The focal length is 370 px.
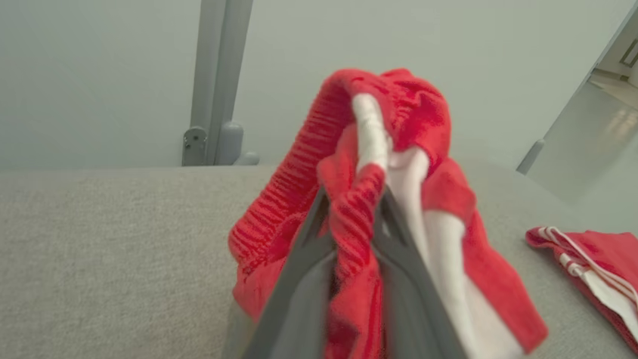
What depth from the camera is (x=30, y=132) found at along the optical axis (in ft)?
1.75

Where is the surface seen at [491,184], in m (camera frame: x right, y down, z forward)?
(0.255, 0.008, 0.526)

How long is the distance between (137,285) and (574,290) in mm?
411

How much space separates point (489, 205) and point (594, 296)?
151 mm

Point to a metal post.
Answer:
(223,40)

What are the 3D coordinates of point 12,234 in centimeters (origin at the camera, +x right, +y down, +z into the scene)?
(-19.9, 3.6, 24.5)

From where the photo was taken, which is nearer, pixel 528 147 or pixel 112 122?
pixel 112 122

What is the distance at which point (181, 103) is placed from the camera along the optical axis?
0.60m

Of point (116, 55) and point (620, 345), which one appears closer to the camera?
point (620, 345)

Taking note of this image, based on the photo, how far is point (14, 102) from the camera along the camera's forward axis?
0.50 m

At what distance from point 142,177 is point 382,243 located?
31.1cm

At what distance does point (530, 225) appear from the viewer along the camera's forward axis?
45.3 cm

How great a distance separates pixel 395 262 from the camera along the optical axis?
72 mm

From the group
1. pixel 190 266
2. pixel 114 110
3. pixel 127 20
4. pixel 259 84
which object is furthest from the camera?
pixel 259 84

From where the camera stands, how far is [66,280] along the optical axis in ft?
0.75

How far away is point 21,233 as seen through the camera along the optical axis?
0.814ft

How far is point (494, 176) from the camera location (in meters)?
0.56

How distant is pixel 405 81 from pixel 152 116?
56.5 cm
